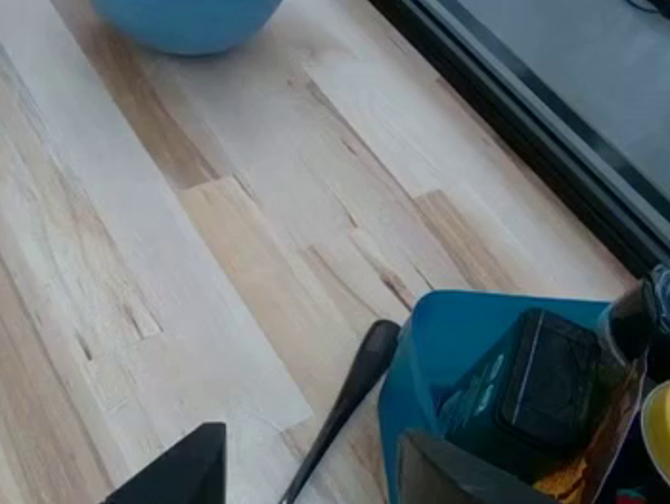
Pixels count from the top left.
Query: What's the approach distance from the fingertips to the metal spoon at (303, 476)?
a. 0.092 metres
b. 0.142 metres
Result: b
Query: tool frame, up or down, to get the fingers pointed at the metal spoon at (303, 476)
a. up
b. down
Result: b
